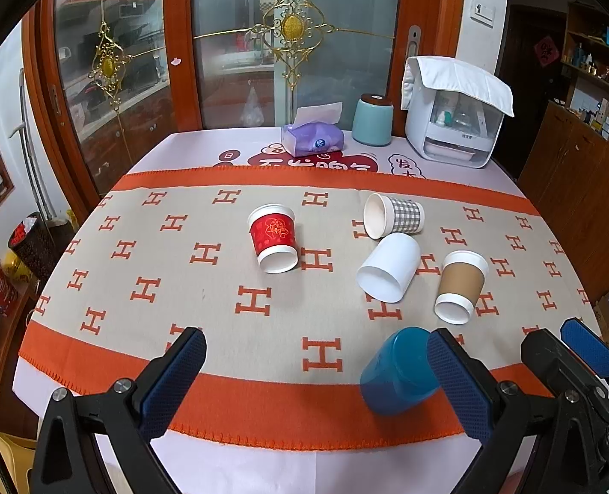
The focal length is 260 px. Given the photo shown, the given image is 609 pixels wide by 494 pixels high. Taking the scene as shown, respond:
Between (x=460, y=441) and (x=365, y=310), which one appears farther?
(x=365, y=310)

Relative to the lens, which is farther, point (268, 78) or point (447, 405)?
point (268, 78)

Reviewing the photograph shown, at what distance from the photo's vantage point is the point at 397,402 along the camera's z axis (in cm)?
20.1

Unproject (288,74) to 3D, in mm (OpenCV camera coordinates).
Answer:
(-53, -531, 686)

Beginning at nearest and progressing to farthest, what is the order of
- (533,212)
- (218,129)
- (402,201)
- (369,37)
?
(402,201), (533,212), (369,37), (218,129)

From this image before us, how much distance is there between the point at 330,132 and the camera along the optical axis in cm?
61.6

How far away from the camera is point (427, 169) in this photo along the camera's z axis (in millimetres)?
620

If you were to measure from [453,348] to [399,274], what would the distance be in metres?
0.234

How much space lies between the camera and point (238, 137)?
2.356 ft

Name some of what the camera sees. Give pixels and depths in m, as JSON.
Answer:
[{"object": "purple tissue pack", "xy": [313, 137], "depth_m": 0.605}, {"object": "white cup", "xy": [390, 268], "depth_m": 0.314}, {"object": "teal canister", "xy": [372, 120], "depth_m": 0.636}, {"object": "table", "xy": [272, 475], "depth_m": 0.192}, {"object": "brown cup", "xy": [460, 287], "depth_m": 0.294}, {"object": "checked cup", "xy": [394, 221], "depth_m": 0.388}]

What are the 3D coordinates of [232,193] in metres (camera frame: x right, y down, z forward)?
(-0.146, -0.109, 0.514)

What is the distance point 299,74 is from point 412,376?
0.819 metres

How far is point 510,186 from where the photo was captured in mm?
614

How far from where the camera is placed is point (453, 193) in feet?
1.788

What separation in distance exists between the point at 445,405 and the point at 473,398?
0.249 meters

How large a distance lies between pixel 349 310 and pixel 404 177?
393mm

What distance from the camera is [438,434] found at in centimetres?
21.5

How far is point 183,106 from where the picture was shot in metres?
0.719
